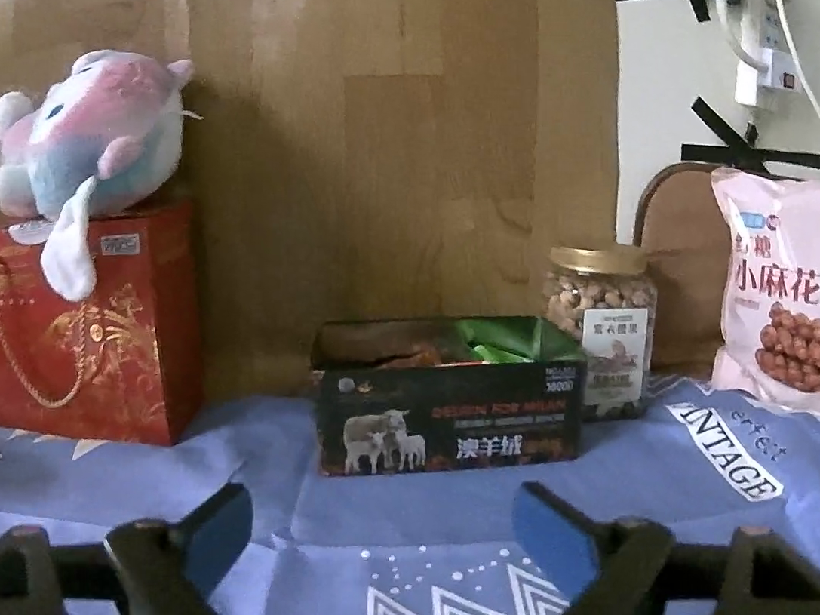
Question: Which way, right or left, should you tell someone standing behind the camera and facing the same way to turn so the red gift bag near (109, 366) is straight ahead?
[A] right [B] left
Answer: B

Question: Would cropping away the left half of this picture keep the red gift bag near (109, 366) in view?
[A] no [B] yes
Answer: A

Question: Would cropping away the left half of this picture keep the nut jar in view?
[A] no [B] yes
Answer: B

